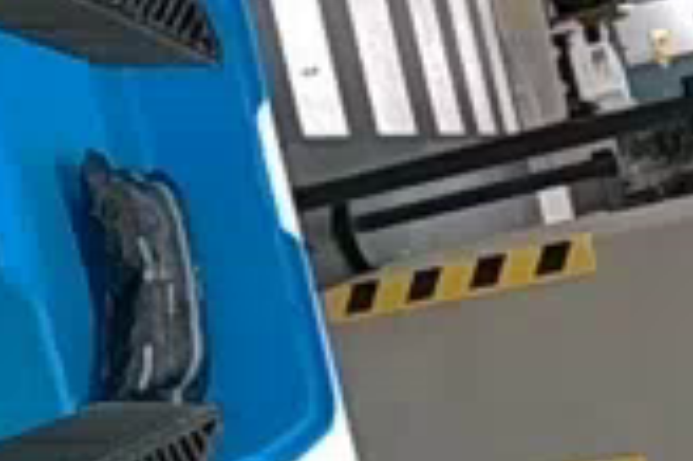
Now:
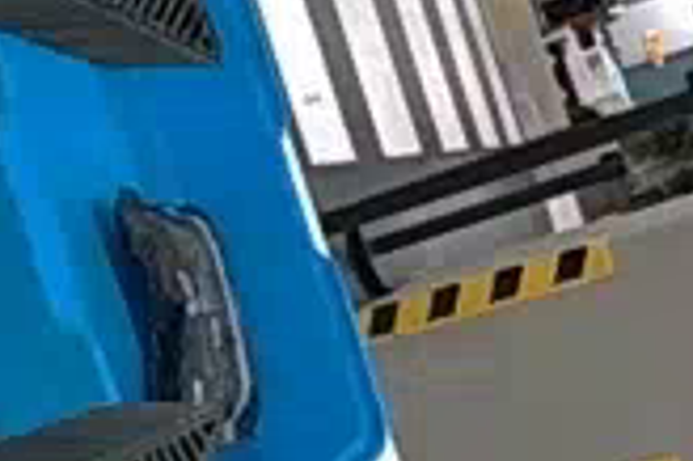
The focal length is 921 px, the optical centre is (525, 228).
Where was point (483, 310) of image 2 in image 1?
[463, 296]
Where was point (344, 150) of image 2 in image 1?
[338, 125]
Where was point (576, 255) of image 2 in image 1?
[560, 249]
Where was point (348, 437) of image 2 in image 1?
[299, 411]
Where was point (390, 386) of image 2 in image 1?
[350, 366]
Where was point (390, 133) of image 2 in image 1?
[386, 111]
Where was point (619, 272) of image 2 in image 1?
[600, 270]
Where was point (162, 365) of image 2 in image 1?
[113, 329]
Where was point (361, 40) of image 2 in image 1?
[365, 17]
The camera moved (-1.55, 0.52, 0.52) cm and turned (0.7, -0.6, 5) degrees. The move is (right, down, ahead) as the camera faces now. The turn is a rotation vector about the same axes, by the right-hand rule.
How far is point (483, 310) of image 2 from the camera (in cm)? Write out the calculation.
In image 1: (463, 296)
Lens distortion: small
Corrected for the turn = (463, 296) rotated by (-0.7, 0.6, -5) degrees = (479, 312)
Shift in x = 479 − 483 = -4 px, too small to triangulate
Depth ≈ 259.2 cm
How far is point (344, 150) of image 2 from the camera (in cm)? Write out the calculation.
In image 1: (338, 125)
Lens distortion: small
Corrected for the turn = (338, 125) rotated by (-0.7, 0.6, -5) degrees = (340, 153)
Shift in x = 340 − 344 = -4 px, too small to triangulate
Depth ≈ 305.3 cm
